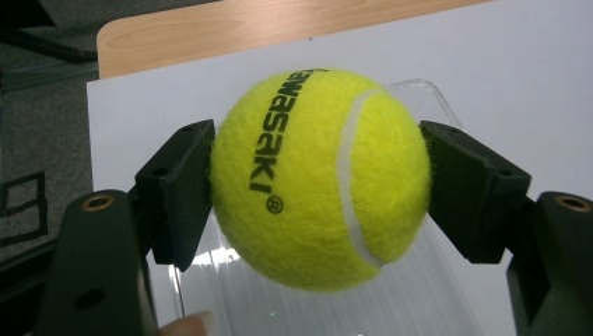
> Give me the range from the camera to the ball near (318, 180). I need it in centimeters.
Roughly 7.7 centimeters from the viewpoint.
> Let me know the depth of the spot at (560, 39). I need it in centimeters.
Its depth is about 30.5 centimeters.
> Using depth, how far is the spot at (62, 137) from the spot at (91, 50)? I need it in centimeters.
Roughly 36.8 centimeters.
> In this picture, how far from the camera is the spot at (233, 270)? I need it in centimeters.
I'd estimate 19.7 centimeters.
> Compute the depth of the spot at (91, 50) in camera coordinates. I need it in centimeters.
It's 116.4 centimeters away.
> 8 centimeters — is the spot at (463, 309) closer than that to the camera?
no
